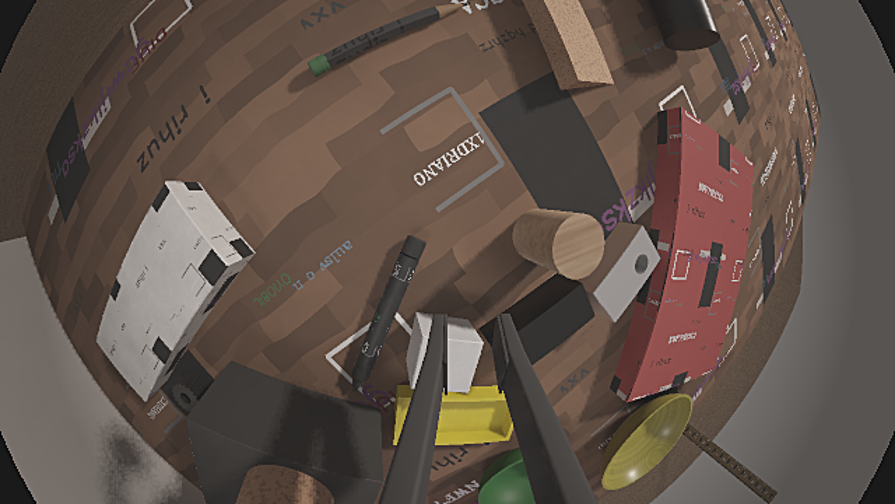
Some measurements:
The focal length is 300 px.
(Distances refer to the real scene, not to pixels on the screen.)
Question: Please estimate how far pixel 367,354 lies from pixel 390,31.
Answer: 189 millimeters

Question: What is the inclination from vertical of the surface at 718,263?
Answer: 90°

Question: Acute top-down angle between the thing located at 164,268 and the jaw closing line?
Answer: 42°

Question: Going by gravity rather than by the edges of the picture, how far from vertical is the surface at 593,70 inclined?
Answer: 68°

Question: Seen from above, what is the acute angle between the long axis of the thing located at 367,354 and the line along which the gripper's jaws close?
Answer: 65°

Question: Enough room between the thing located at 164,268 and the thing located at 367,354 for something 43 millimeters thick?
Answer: Yes

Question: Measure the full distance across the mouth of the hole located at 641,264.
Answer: 15 millimeters

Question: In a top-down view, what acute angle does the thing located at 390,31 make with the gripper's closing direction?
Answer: 30°

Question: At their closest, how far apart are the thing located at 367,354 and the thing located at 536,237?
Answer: 54 millimeters

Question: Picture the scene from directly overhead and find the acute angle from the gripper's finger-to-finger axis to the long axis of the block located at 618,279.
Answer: 47°

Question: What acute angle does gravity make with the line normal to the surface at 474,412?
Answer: 0°

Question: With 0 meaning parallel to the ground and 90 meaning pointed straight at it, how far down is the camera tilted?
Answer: 75°

